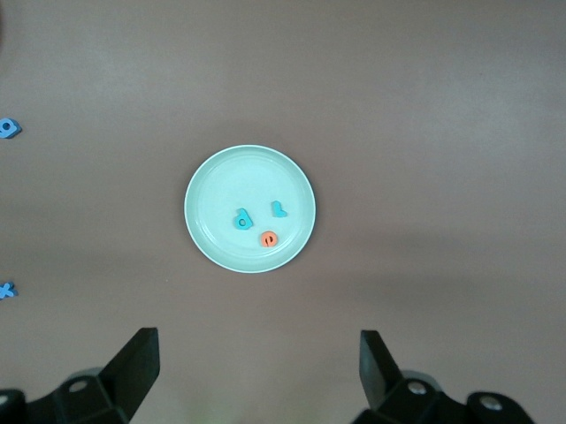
**Ignore everything else; how wide is the mint-green plate @ column 242, row 177? [metres]**
0.198

